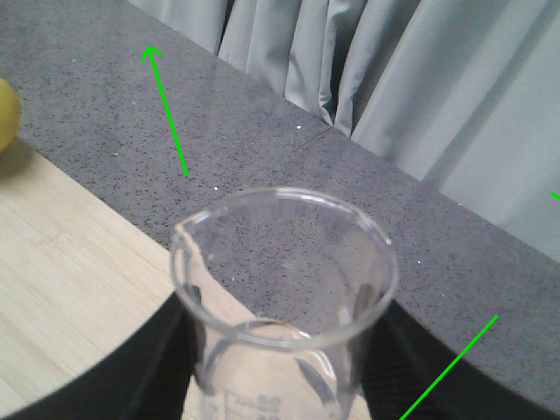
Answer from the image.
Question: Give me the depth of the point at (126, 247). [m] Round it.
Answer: About 0.29 metres

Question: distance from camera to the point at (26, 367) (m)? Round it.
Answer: About 0.21 metres

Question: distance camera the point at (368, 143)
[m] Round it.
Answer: About 0.55 metres

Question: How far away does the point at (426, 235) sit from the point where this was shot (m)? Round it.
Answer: About 0.44 metres

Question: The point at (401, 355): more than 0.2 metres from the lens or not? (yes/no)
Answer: No

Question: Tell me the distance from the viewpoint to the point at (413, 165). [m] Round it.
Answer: About 0.55 metres

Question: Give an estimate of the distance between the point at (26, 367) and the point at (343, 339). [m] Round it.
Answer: About 0.21 metres

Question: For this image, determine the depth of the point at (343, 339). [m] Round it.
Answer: About 0.06 metres

